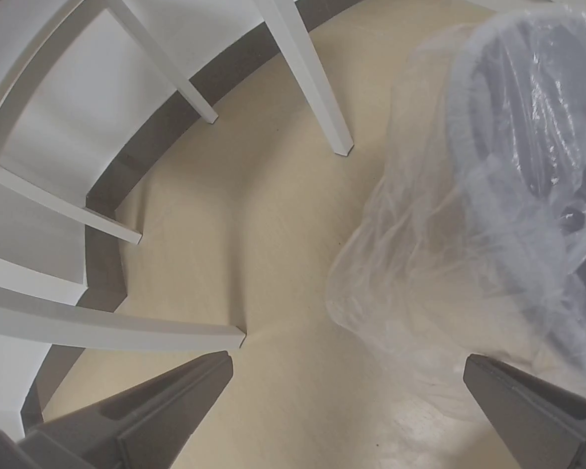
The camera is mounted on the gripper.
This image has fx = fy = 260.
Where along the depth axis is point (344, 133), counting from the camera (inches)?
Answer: 14.1
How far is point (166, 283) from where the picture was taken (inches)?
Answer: 18.9
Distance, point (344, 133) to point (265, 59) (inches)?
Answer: 16.8
